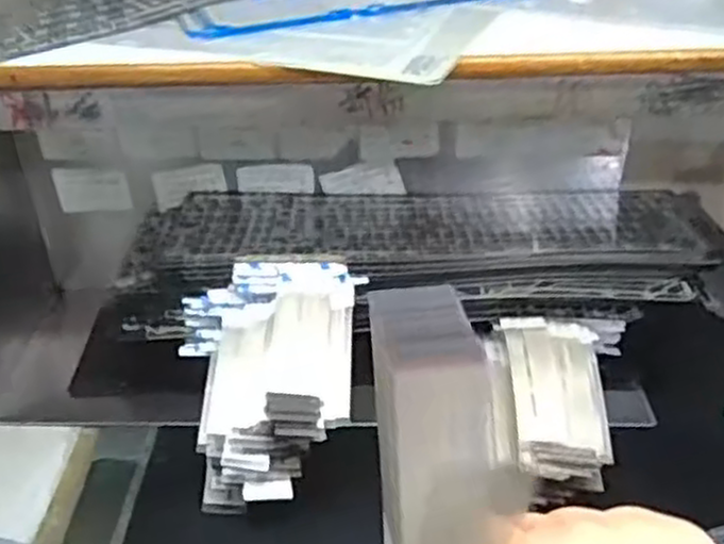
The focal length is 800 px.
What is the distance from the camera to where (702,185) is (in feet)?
2.637

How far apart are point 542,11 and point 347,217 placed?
0.204 m

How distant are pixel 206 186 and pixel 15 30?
0.673 ft

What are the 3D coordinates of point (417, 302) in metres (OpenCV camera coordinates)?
(0.017, 0.010, 0.256)

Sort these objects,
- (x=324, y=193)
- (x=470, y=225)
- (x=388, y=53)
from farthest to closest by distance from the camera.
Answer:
(x=324, y=193), (x=470, y=225), (x=388, y=53)

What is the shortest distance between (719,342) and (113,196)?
1.606ft

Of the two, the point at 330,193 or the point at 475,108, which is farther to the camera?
the point at 330,193

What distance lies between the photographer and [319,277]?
1.696 feet

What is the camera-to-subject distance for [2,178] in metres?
0.664

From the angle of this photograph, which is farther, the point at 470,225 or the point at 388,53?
the point at 470,225

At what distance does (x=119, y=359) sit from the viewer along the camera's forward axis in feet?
1.940

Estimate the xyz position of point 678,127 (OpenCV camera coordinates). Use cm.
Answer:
(29.8, -13.5, 79.2)

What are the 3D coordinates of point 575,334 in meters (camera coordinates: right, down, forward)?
(0.138, 0.042, 0.531)

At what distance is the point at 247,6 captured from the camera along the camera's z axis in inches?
19.49

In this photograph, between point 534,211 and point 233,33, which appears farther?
point 534,211

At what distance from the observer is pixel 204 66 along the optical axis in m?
0.433

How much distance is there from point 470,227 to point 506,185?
0.265 ft

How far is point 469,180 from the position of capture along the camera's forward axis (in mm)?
648

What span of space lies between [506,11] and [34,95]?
27.3 cm

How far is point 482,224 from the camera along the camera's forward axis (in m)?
0.590

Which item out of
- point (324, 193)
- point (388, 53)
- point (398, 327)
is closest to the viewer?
point (398, 327)

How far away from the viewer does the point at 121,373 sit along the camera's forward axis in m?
0.593

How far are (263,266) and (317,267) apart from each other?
0.118 ft
